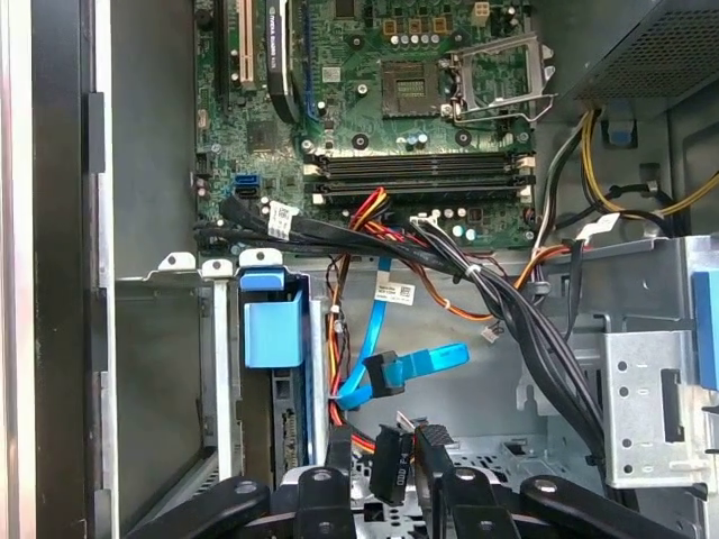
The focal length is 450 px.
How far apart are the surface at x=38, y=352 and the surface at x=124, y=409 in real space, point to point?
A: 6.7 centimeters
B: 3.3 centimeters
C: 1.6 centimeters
A
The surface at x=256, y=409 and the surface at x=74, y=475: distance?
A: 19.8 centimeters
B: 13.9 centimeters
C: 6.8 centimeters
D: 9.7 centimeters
C
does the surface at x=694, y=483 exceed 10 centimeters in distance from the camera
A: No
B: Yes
B
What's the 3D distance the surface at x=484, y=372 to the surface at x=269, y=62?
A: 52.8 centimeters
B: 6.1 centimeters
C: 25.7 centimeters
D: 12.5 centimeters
C
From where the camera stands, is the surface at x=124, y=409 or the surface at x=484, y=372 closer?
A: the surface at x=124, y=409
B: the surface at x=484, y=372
A
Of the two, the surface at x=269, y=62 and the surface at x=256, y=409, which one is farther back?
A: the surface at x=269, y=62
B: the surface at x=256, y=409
A
